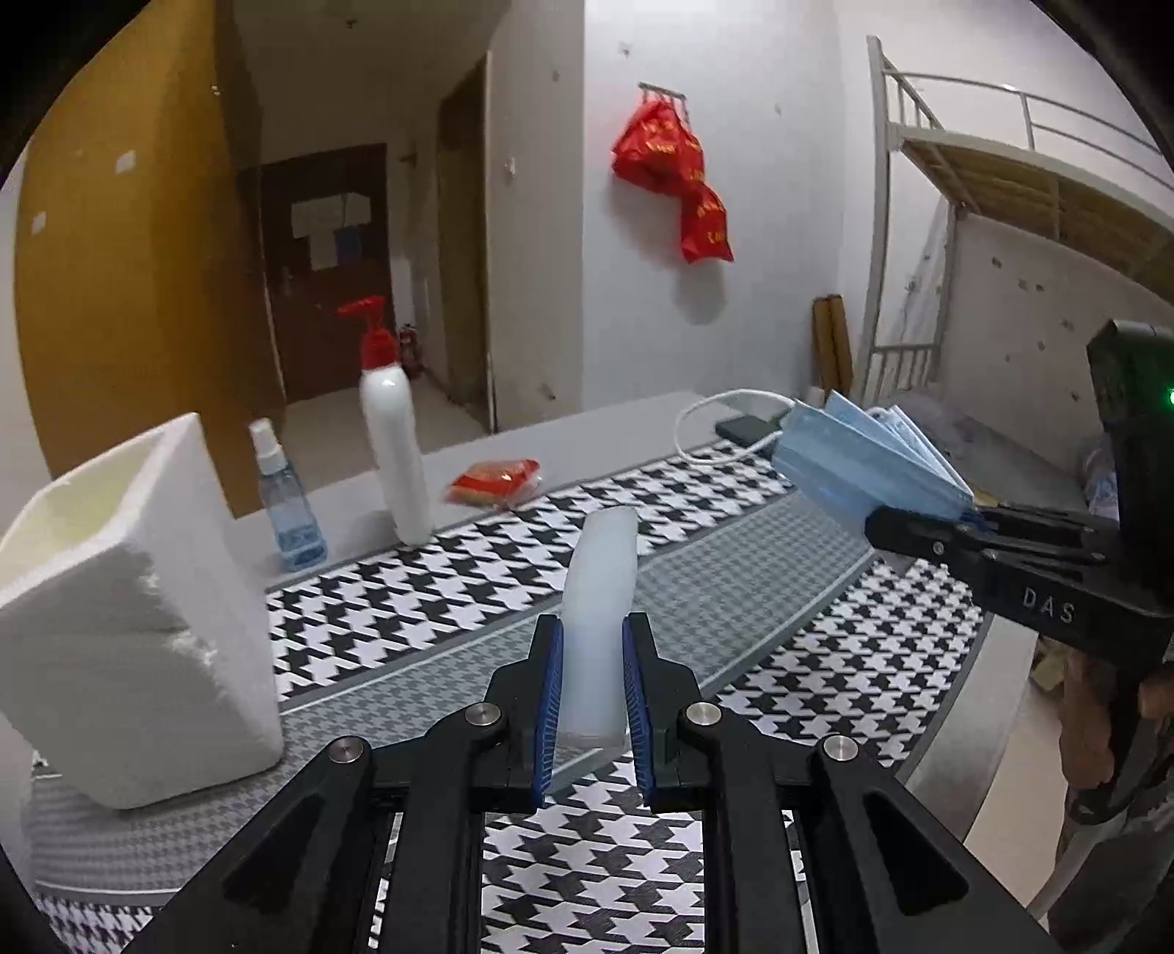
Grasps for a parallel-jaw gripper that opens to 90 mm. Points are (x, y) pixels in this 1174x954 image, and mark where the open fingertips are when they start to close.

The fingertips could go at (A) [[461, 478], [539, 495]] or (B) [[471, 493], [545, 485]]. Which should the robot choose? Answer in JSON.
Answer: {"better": "A", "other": "finger_hits_object"}

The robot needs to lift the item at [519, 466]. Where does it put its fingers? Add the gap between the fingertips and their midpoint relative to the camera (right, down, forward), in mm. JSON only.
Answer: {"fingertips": [[486, 509], [543, 471]], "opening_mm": 82, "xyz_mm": [-70, -20, 420]}

